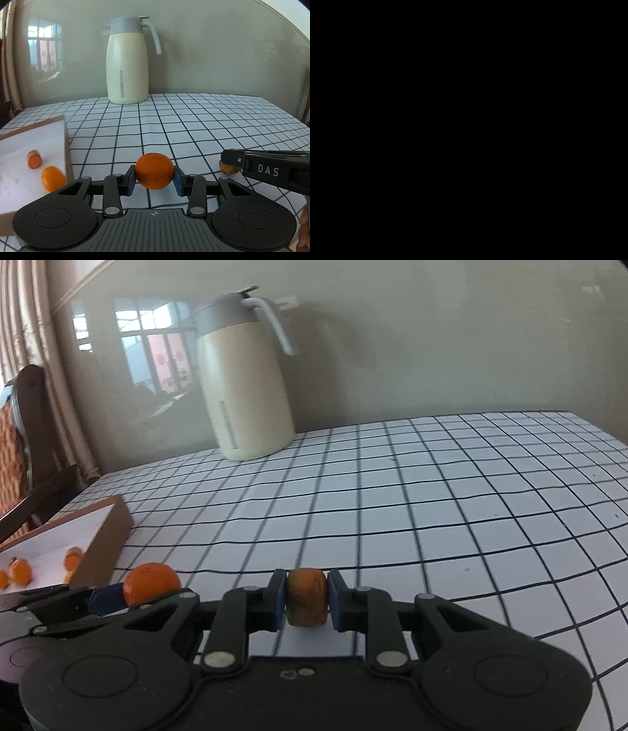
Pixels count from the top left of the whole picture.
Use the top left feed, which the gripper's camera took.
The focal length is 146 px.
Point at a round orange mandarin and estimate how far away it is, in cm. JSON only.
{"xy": [155, 170], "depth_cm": 12.4}
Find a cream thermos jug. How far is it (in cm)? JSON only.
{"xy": [127, 62], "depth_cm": 36.3}
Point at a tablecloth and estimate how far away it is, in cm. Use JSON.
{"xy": [193, 125], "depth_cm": 31.2}
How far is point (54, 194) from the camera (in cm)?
6.2
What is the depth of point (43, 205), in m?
0.052
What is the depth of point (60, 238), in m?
0.036
